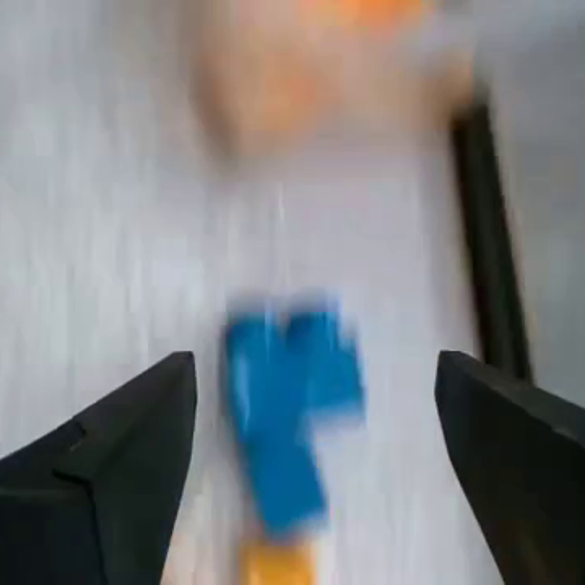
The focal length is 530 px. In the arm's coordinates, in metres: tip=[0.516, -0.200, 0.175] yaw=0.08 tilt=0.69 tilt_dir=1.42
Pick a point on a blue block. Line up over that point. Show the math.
Blue block: at (290, 407)
Where the gripper would land: (220, 429)
Gap right in the picture ≈ 0.028 m
Gap up in the picture ≈ 0.009 m
Picture right, in the arm's axes = (cos(yaw), sin(yaw)) = (cos(0.08), sin(0.08)) = (0.997, 0.080)
Picture up, in the arm's axes = (-sin(yaw), cos(yaw)) = (-0.080, 0.997)
Move = gap right × picture right + gap up × picture up = 0.028 × (0.997, 0.080) + 0.009 × (-0.080, 0.997) = (0.027, 0.011) m
Target = tip + move = (0.516, -0.200) + (0.027, 0.011) = (0.543, -0.189) m
Distance to move = √(0.027² + 0.011²) = 0.029 m
Lined up to begin with (within 0.02 m)? 0.029 ≥ 0.02, so no
